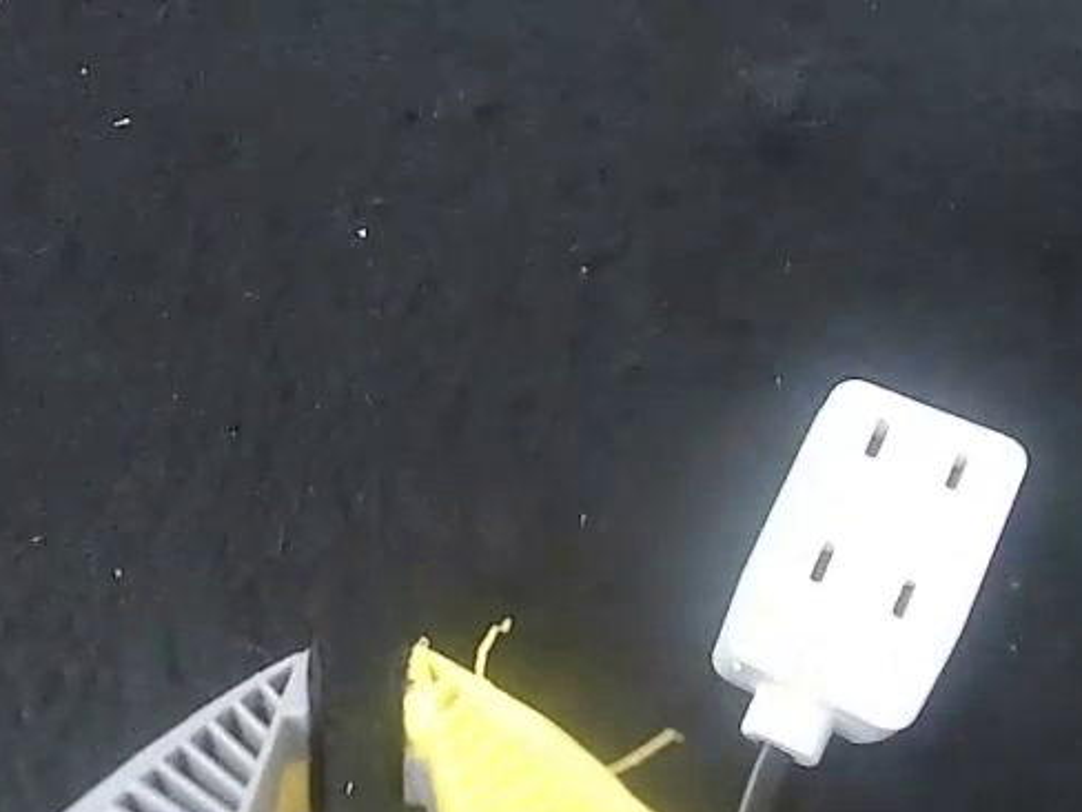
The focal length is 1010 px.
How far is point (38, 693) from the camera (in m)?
0.18
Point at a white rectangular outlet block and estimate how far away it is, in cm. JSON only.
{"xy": [870, 566], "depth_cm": 14.9}
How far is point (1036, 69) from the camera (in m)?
0.21
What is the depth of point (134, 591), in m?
0.18
